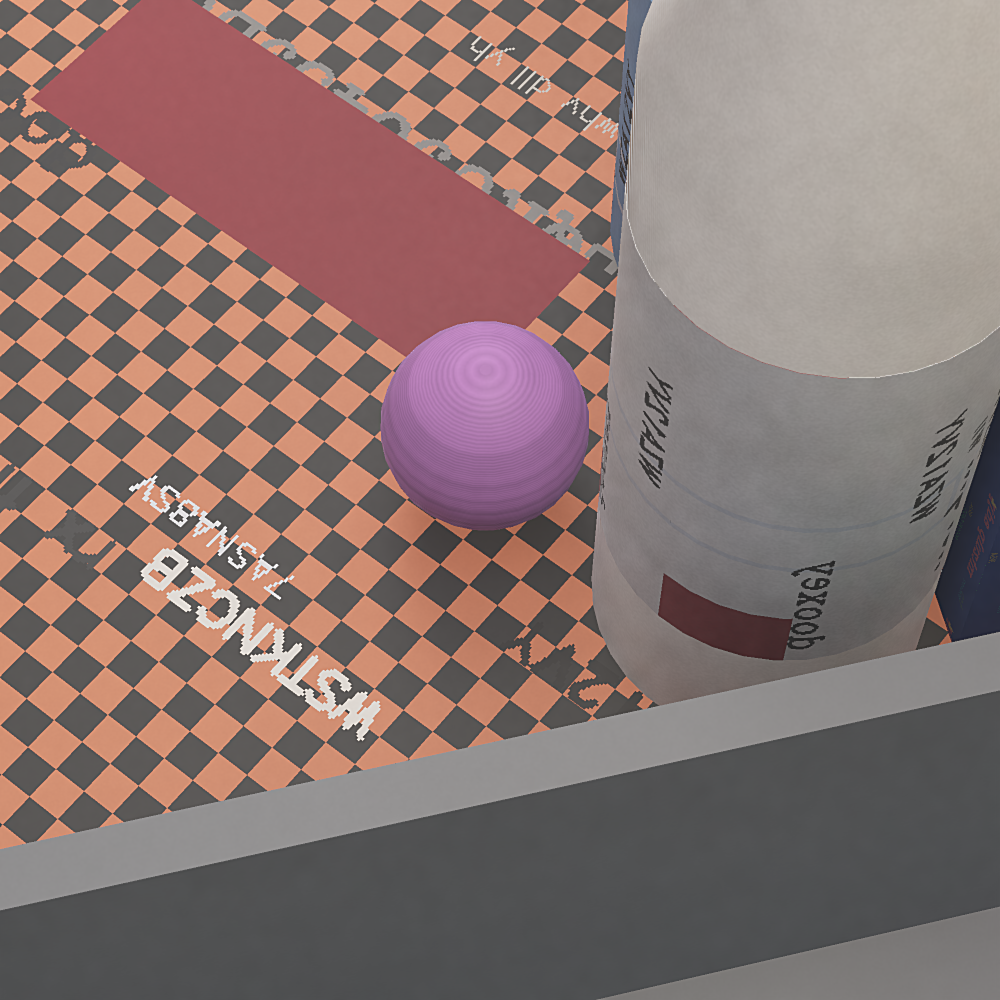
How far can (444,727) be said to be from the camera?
592 millimetres

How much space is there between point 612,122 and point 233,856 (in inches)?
11.18

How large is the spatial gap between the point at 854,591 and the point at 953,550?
62mm

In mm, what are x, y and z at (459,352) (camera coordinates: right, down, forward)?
(-9, -32, 586)

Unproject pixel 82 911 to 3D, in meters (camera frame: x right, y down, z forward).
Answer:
(-0.070, 0.069, 0.452)

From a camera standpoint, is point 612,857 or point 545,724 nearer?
point 612,857

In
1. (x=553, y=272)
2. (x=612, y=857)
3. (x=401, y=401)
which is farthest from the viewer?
(x=553, y=272)

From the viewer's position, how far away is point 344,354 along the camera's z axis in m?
0.640

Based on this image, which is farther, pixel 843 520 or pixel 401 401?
pixel 401 401

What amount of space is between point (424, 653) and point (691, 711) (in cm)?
14.7

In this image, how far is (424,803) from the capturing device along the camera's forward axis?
1.486 feet

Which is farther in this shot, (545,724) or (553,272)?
(553,272)

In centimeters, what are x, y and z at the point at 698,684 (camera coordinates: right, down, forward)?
(4.3, 4.0, 57.5)

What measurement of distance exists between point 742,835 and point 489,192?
22.3 centimetres

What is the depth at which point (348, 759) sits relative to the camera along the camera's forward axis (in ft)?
1.928

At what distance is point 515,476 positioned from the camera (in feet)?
1.913

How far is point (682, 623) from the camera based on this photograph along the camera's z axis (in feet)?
1.824

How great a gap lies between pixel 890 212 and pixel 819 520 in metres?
0.094

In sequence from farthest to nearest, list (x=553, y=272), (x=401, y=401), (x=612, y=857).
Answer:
(x=553, y=272) > (x=401, y=401) > (x=612, y=857)

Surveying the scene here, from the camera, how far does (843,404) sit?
0.468 metres

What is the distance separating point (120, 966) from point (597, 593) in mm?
162

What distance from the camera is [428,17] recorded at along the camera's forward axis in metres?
0.691

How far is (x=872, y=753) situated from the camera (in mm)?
476
